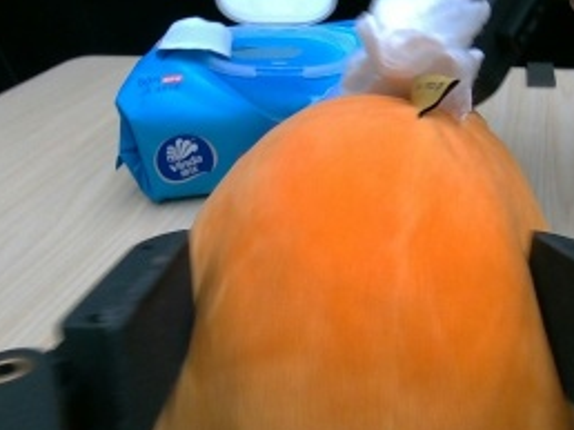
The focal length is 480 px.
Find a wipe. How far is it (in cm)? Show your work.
Pixel: (419, 25)
Endpoints: (356, 29), (482, 56)
Apparent size = √((482 - 356)² + (56 - 29)²) = 129 px
Real size ≈ 3.3 cm
Distance from the camera = focal length · real size / apparent size = 480 · 3.3 / 129 = 12.3 cm
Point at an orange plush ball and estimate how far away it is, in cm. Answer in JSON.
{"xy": [370, 386], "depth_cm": 7.3}
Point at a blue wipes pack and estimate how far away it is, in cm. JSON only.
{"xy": [223, 81], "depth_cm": 27.5}
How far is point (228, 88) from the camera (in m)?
0.273
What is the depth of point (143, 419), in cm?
7.0
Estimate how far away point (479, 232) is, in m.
0.085
